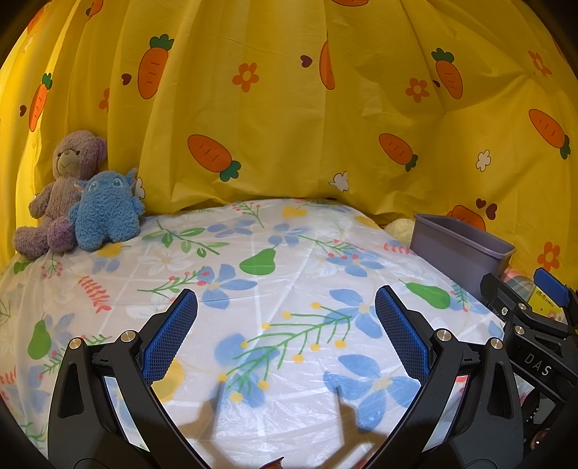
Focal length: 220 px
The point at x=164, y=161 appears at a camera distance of 42.2 centimeters.
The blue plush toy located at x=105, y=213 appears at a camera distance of 35.8 centimeters.
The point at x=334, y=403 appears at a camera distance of 15.2 centimeters.
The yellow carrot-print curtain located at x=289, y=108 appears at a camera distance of 45.7 centimeters.
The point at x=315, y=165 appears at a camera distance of 53.0 centimeters.
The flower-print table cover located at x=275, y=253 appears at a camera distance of 40.1 centimeters.
